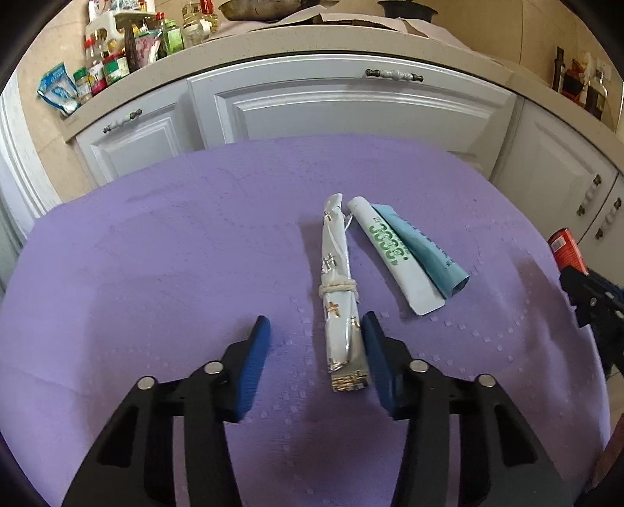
[request] Compute the depth of the purple tablecloth seen at (x=175, y=242) in camera coordinates.
[reply] 0.167 m
[request] How far does the camera sit from the rolled silver wrapper seen at (x=339, y=296)?
[reply] 0.121 m
[request] the spot at (x=229, y=181) further than 0.4 m from cam
Reply YES or NO.
[reply] NO
[request] Is the spot at (x=361, y=410) or is the spot at (x=346, y=157) the farther one from the camera?
[reply] the spot at (x=346, y=157)
[request] Does the spot at (x=195, y=424) appear deeper in the image than the spot at (x=284, y=149)? Reply YES or NO.
[reply] NO
[request] Is the spot at (x=466, y=260) nearer than 0.072 m to the camera or not? Reply YES or NO.
[reply] NO
[request] Check whether the distance from the camera to the spot at (x=449, y=273) exceeds 0.18 m. Reply YES or NO.
[reply] NO
[request] What distance separates the rolled silver wrapper seen at (x=339, y=296) from the purple tablecloth seen at (x=175, y=242)?
[reply] 0.136 m
